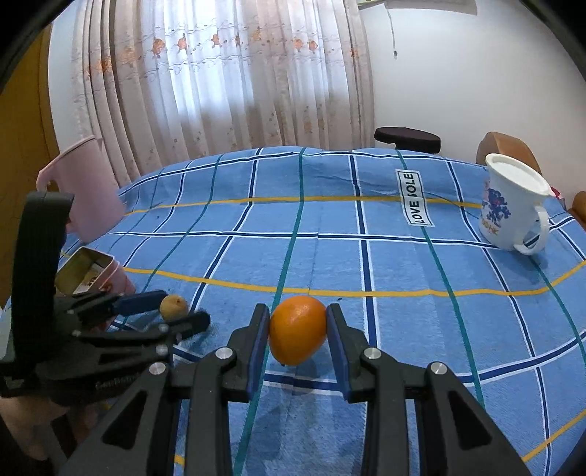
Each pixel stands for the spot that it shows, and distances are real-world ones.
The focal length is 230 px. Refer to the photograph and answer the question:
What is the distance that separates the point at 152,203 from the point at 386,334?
1.522 ft

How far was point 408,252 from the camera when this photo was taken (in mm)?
209

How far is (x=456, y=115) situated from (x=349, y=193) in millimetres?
2237

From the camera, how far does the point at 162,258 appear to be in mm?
249

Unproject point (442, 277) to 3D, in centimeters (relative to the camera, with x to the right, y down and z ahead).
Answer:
(13.7, 2.4, 17.6)

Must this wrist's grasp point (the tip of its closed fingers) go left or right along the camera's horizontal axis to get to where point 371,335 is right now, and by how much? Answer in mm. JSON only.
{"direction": "right", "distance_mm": 53}

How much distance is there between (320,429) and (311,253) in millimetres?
162

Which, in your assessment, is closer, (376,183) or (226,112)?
(376,183)

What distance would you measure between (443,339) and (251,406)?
14.1 cm

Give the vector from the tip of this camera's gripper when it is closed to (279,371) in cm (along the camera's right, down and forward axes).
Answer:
(-1.1, 4.3, 0.6)

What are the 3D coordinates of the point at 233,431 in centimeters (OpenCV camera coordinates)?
(-3.9, 11.2, 10.3)

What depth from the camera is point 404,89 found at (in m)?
1.62

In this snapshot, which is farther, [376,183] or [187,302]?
[376,183]

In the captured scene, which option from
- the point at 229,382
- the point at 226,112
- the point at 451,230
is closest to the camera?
the point at 229,382

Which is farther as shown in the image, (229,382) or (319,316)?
(319,316)

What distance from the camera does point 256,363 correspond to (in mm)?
79

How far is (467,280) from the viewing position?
166 millimetres

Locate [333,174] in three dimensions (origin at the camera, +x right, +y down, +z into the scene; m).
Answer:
(0.053, -0.109, 0.299)

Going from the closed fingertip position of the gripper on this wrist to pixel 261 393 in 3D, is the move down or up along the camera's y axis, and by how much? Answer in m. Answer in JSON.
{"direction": "down", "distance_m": 0.055}

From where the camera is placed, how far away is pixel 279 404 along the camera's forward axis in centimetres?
11.7

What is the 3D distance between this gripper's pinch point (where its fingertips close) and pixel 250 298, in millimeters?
73

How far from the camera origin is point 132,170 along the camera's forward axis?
2.620 feet

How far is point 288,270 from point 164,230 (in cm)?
22.8

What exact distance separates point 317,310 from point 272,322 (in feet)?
0.08

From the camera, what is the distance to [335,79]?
1.49 m

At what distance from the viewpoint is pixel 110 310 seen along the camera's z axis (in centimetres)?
13.6

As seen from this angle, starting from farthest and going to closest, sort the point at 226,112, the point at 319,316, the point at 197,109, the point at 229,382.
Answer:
the point at 226,112, the point at 197,109, the point at 319,316, the point at 229,382
